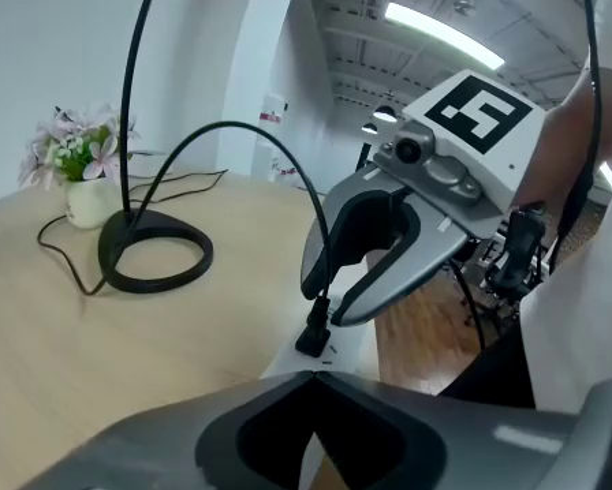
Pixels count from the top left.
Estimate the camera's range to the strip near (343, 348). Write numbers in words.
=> fifteen centimetres
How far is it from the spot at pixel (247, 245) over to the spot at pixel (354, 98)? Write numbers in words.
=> four hundred sixty centimetres
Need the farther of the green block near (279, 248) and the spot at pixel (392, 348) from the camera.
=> green block not found
